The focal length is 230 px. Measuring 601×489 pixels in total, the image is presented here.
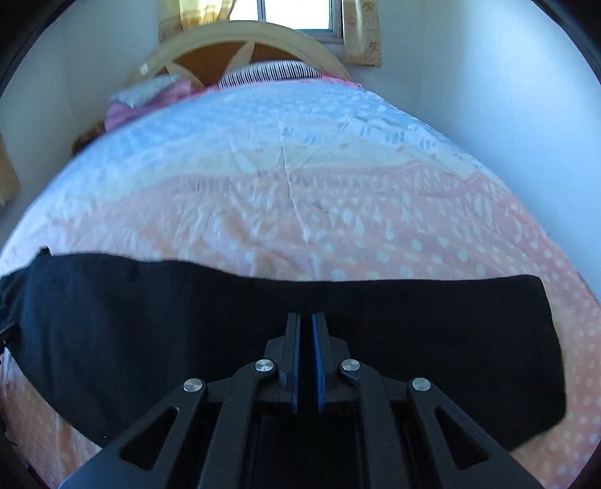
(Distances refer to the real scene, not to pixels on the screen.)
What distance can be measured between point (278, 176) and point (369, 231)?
0.146m

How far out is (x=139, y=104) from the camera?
32.06 inches

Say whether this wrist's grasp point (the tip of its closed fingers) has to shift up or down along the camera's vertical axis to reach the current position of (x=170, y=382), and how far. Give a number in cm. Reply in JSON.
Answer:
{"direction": "down", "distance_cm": 3.5}

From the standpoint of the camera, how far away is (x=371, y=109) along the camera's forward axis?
1.652 feet

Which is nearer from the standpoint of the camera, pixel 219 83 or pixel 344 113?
pixel 344 113

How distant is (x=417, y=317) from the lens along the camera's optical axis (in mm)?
135

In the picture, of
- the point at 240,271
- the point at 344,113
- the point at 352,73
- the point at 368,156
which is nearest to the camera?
the point at 240,271

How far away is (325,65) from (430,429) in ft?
5.890

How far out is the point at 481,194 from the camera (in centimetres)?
24.1

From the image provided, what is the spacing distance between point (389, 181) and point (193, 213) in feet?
0.780

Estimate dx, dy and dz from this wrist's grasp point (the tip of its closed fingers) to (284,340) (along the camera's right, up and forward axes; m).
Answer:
(-0.009, 0.002, -0.035)

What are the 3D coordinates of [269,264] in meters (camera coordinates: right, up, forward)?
(-0.025, -0.004, 0.176)

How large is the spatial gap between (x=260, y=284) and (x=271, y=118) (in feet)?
1.543

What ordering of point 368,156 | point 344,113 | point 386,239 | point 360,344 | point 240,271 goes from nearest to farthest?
point 360,344, point 240,271, point 386,239, point 368,156, point 344,113

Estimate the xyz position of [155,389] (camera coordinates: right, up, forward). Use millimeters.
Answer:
(-87, -77, 100)

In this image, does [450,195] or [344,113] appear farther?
[344,113]

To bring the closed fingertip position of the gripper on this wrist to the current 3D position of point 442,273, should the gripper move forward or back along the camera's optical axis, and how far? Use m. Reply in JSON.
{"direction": "forward", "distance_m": 0.032}

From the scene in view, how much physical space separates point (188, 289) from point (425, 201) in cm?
25.2

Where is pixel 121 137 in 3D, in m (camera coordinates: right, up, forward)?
(-0.749, 0.502, 0.638)

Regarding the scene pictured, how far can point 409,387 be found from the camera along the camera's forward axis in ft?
0.200

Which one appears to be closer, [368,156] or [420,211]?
[420,211]

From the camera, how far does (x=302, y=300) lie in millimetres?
139

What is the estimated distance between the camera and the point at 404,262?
0.568 ft

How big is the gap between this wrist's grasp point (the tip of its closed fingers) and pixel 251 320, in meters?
0.030

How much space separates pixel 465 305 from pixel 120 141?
1046 mm

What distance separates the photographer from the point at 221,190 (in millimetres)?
266

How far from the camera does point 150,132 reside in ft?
1.833
